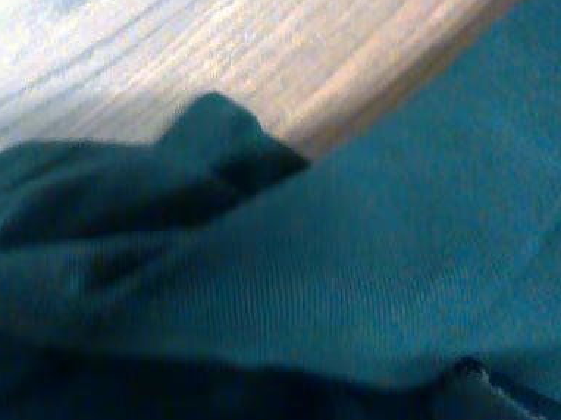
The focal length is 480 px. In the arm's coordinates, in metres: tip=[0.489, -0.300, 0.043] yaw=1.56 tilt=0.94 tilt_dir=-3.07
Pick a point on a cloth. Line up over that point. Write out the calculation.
Cloth: pixel (200, 281)
Going straight down, the gripper lands at: (225, 404)
Gap right in the picture ≈ -0.002 m
Gap up in the picture ≈ 0.023 m
Picture right, in the arm's axes = (cos(yaw), sin(yaw)) = (cos(1.56), sin(1.56)) = (0.011, 1.000)
Picture up, in the arm's axes = (-sin(yaw), cos(yaw)) = (-1.000, 0.011)
Move = gap right * picture right + gap up * picture up = -0.002 * (0.011, 1.000) + 0.023 * (-1.000, 0.011) = (-0.023, -0.002) m
Target = tip + move = (0.489, -0.300) + (-0.023, -0.002) = (0.466, -0.302) m
Distance to move = sqrt((-0.023)^2 + (-0.002)^2) = 0.023 m
Lined up before moving (within 0.02 m)? 0.023 >= 0.02, so no
